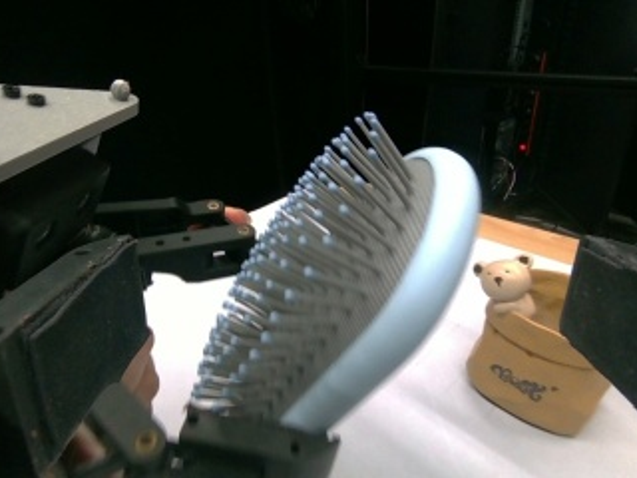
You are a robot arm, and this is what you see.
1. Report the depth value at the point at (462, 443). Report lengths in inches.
10.5 in
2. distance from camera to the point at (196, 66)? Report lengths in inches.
47.2 in
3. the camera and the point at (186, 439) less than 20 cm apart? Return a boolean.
true
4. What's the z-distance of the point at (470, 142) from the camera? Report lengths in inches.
62.4 in
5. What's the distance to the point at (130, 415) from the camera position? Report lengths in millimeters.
117 mm
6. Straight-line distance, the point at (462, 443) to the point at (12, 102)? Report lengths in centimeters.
28.2 cm
